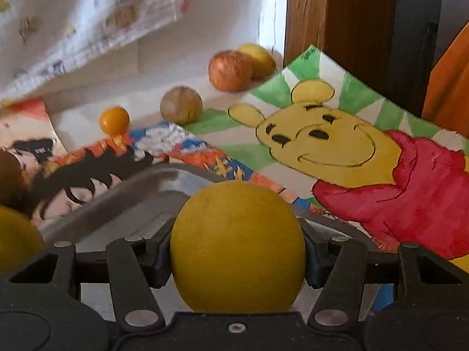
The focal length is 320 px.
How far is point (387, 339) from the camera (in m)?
0.05
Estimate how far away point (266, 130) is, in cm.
36.5
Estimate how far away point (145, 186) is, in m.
0.26
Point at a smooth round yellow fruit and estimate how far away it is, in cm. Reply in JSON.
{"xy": [237, 245], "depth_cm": 9.6}
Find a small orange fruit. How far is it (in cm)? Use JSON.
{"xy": [113, 118], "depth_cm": 33.1}
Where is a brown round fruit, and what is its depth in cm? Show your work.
Pixel: (181, 105)
Edges: (161, 99), (202, 111)
Size in pixels = √((202 - 161)² + (111 - 99)²) = 43 px
Actual size ≈ 4.9 cm
Depth = focal length × actual size / size in pixels = 320 × 4.9 / 43 = 36.5 cm
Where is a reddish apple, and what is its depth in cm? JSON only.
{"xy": [231, 70], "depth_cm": 43.3}
